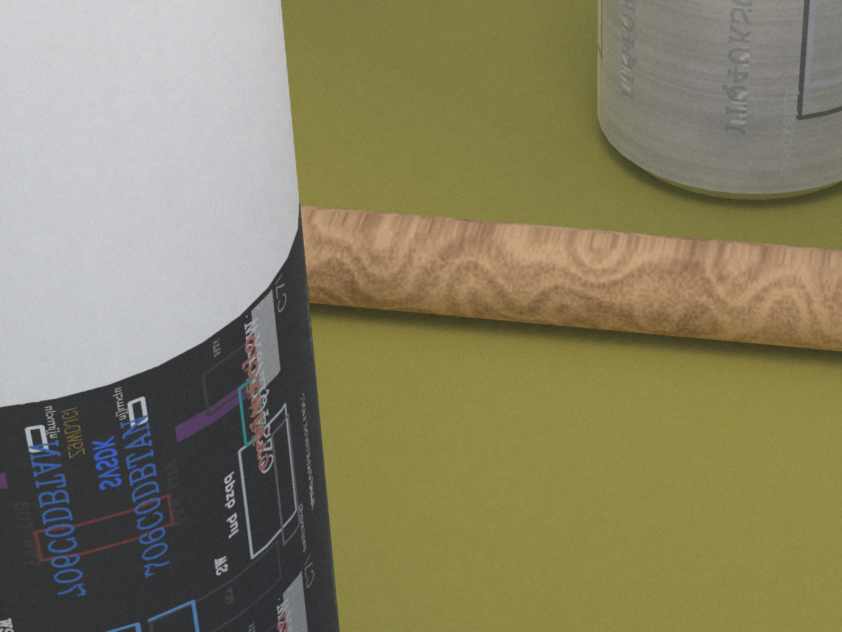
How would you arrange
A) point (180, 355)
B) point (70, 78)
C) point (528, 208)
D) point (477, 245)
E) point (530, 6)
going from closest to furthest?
point (70, 78), point (180, 355), point (477, 245), point (528, 208), point (530, 6)

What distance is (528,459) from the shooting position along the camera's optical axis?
53.2 cm

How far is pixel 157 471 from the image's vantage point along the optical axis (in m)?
0.325

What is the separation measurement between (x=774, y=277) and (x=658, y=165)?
3.05 inches

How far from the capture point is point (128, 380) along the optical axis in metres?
0.313

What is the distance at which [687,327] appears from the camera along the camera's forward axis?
555mm

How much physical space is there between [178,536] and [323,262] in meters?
0.238

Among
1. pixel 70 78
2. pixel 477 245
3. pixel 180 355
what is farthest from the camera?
pixel 477 245

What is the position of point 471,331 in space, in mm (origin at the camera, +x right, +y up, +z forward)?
(13, -4, 573)

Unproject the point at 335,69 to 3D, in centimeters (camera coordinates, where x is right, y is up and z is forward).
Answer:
(-2.6, 7.5, 68.1)

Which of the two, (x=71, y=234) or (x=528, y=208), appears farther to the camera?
(x=528, y=208)

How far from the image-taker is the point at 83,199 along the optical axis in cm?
29.3

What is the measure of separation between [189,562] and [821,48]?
300 millimetres

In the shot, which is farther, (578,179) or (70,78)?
(578,179)

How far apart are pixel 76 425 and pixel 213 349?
2.3 cm

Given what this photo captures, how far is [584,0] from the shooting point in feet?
2.323

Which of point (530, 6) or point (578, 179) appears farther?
point (530, 6)

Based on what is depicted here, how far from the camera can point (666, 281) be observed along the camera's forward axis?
55.1 cm

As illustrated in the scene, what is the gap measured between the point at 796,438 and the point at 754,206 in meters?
0.098

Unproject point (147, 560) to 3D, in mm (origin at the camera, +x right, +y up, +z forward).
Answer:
(-41, -36, 333)

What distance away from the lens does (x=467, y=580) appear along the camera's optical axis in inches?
19.68

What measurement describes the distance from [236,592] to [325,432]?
0.643 feet

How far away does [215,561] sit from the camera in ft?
1.120
